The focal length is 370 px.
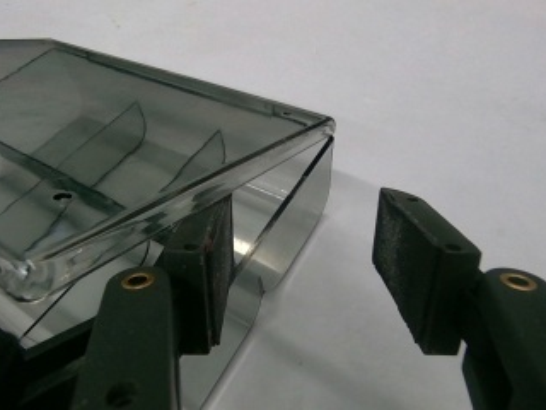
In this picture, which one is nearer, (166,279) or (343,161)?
(166,279)

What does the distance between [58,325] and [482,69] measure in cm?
27.9

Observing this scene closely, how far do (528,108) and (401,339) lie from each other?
16.4 cm

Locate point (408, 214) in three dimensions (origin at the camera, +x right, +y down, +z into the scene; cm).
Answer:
(3.2, 0.2, 8.8)

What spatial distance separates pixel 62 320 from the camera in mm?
150

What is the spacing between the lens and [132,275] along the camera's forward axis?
0.070m

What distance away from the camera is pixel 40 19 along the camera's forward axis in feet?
1.146

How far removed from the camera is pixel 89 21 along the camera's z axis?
0.339 meters

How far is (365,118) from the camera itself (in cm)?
22.2

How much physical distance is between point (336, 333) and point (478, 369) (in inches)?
3.17

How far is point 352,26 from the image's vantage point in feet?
0.950

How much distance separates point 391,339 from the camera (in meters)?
0.141

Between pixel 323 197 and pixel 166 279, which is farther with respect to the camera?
pixel 323 197

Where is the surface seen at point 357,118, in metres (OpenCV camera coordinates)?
(0.051, -0.052, 0.222)

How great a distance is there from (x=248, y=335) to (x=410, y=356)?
0.202ft

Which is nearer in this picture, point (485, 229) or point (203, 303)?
point (203, 303)

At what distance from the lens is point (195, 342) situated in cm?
7.4
